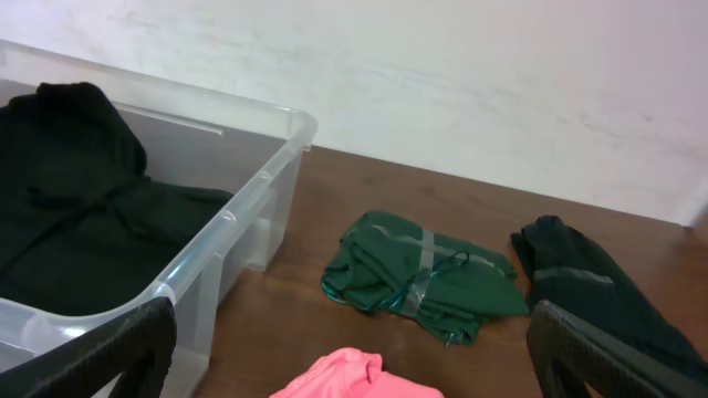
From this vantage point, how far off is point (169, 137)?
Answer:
37.2 cm.
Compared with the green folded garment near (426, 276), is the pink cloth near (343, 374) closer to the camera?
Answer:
Yes.
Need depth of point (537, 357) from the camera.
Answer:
9.1 cm.
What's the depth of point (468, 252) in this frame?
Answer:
34.6 cm.
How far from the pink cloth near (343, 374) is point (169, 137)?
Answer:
29.1 cm.
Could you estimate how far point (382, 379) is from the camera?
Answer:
23.6 cm.
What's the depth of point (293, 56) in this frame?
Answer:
55.8 cm.
